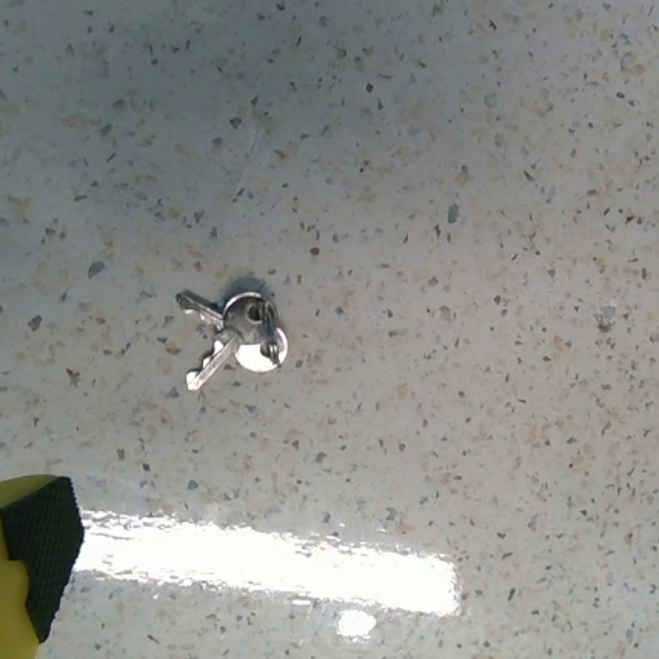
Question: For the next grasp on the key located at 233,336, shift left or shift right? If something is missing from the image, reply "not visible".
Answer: left

